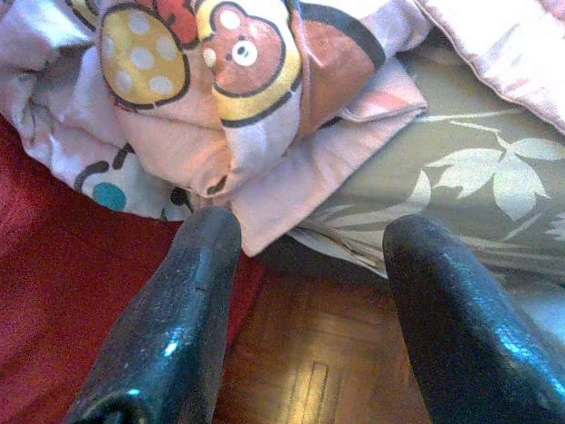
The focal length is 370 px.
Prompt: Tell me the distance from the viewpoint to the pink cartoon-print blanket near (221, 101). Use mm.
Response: about 199 mm

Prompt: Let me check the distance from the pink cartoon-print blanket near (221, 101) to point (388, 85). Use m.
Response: about 0.115 m

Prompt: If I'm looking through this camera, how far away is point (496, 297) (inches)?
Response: about 2.4 in

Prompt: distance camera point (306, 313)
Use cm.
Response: about 63.8 cm

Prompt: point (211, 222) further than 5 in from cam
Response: no

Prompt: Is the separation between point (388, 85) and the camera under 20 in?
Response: yes

